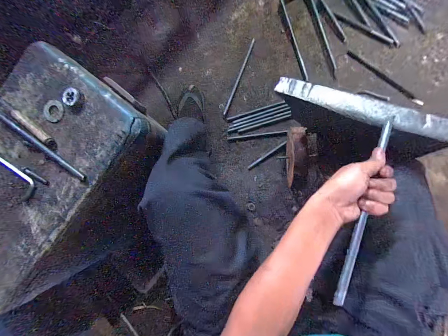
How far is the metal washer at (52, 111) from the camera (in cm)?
40.8
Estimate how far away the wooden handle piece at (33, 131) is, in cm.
40.0
